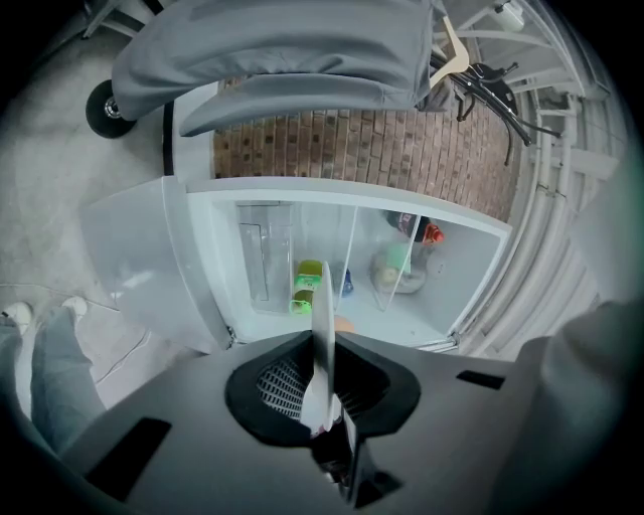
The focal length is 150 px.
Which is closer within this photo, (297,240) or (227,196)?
(227,196)

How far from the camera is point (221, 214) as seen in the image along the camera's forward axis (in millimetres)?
291

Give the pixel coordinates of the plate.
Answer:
(323, 311)

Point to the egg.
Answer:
[345,325]

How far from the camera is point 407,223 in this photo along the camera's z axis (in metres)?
0.46

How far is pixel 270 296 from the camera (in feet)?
1.58

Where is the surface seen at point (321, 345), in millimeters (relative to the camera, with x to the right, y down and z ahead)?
(1, 59, 94)

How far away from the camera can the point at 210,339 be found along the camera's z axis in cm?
33.0

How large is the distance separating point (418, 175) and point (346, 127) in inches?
17.84

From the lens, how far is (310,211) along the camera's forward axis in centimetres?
66.0

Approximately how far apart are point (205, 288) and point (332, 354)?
358mm

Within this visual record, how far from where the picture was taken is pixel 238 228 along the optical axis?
1.229 feet

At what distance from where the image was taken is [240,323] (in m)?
0.42

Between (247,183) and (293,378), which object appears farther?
(247,183)

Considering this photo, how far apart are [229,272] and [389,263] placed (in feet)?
1.83

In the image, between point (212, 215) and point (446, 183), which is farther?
point (446, 183)

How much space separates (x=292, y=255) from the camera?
1.418ft

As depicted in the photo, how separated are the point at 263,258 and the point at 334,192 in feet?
0.93

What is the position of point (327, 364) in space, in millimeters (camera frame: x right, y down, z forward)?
(5, 65, 81)
